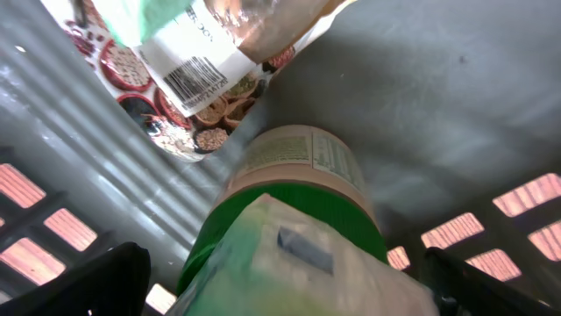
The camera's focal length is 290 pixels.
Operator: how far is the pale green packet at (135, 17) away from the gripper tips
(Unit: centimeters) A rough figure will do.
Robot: 8 centimeters
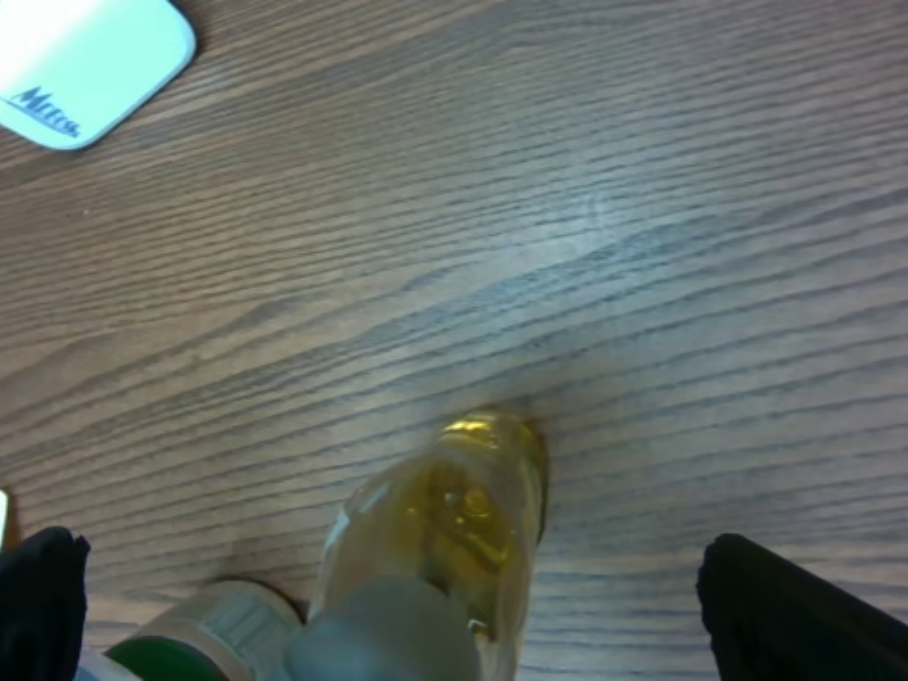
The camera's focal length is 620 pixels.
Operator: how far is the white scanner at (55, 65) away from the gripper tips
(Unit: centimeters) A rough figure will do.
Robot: 25 centimeters
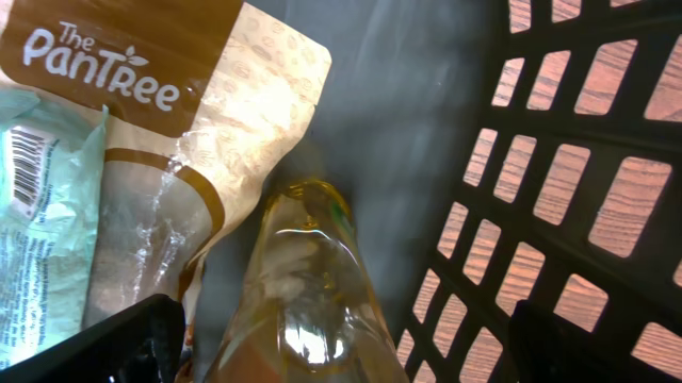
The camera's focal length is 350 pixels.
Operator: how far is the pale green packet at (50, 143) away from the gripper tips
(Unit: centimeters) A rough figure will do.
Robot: 11 centimeters
